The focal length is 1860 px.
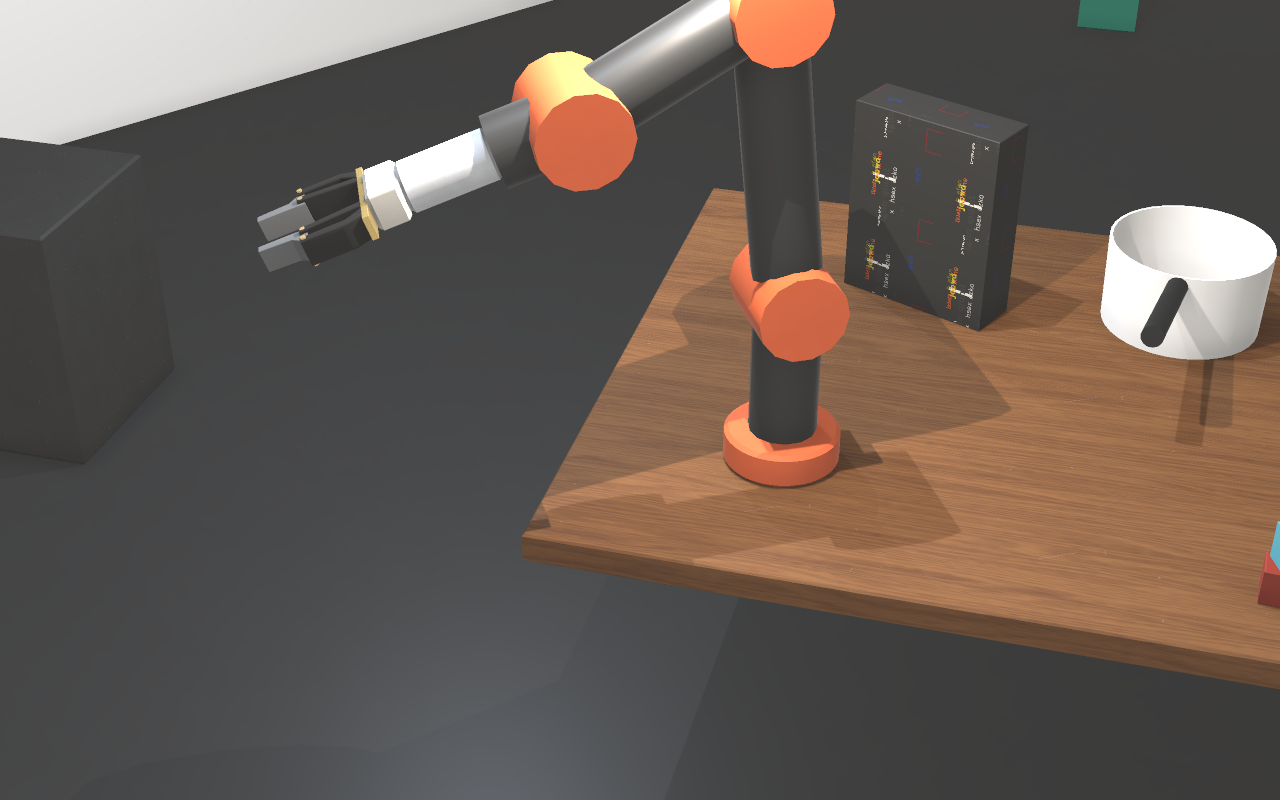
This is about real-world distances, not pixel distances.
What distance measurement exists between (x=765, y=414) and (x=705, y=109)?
2385 mm

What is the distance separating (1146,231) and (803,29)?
0.686m

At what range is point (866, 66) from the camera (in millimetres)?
4228

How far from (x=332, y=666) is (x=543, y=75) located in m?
1.200

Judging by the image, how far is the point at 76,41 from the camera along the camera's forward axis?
3.803 meters

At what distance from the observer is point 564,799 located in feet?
7.459

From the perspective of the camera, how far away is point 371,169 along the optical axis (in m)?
1.532

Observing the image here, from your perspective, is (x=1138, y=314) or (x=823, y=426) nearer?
(x=823, y=426)

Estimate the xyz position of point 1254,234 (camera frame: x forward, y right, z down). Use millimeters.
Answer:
(1984, 655, -177)

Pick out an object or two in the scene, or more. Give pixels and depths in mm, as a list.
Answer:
- pot [1199,303]: 1897 mm

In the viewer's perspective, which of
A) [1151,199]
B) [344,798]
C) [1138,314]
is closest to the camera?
[1138,314]

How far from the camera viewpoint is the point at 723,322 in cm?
200.0

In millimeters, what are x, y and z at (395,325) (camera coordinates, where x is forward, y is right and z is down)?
(3243, -426, -130)

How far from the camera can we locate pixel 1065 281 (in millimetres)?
2076

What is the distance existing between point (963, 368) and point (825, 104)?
221.4 cm

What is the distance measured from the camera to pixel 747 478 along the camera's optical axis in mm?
1746

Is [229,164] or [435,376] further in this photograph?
[229,164]

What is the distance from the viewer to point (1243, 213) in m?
3.605
